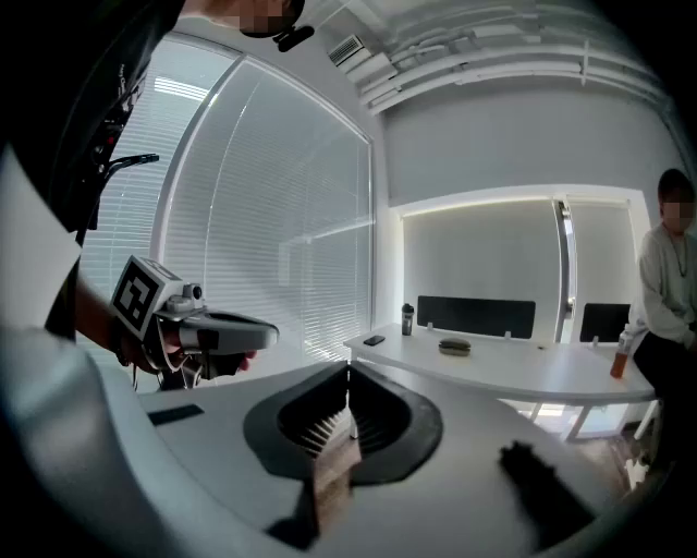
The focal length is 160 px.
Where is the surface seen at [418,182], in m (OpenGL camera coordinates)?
(0.601, 0.849, -1.267)

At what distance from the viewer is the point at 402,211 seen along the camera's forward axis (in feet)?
4.784

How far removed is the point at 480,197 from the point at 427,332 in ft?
3.756

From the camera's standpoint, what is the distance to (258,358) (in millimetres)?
647

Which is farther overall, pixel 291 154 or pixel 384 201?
pixel 384 201

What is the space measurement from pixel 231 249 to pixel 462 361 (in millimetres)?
1130

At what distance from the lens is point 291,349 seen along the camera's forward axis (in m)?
0.767

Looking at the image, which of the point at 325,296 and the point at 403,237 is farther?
the point at 403,237

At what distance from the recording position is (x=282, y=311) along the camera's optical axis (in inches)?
29.20

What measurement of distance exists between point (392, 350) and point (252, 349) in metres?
0.812

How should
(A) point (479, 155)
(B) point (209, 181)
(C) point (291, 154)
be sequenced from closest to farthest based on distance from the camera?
(B) point (209, 181) → (C) point (291, 154) → (A) point (479, 155)

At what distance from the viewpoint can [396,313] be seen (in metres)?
1.477

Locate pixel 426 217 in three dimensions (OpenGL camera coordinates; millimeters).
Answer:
(692, 561, -1372)

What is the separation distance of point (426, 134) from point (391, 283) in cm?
151.4

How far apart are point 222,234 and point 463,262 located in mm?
1551

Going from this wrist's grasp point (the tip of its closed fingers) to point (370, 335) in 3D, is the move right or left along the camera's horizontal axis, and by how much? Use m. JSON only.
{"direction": "right", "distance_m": 0.143}

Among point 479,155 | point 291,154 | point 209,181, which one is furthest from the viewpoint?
point 479,155

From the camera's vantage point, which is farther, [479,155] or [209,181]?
[479,155]

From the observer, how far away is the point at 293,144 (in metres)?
0.749

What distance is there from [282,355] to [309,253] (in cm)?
54.1

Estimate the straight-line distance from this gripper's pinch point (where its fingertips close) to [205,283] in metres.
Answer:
0.678

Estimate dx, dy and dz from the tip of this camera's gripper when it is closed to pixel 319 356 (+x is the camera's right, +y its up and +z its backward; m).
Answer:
(-0.171, -0.397, -0.782)

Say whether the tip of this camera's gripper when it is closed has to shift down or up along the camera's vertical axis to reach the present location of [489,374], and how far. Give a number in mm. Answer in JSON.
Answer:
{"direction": "down", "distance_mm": 332}

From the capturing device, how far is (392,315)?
1434 mm

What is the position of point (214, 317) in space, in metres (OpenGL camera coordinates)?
(-0.164, -0.047, -0.162)

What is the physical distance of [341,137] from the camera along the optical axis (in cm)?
102.1

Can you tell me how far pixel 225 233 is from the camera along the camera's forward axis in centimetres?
56.1
